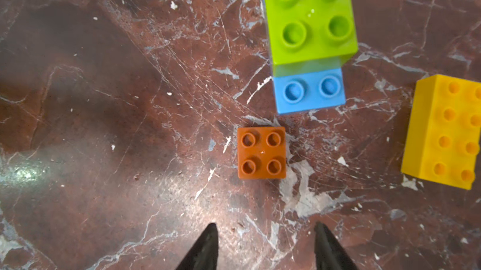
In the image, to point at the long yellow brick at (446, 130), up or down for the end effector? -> up
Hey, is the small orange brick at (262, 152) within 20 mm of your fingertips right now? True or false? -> false
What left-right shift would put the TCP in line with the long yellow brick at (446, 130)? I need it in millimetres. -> right: 113 mm
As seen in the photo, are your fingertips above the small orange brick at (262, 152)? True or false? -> false
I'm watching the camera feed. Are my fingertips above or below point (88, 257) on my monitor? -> above
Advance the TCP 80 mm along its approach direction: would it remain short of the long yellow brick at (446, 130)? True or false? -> false
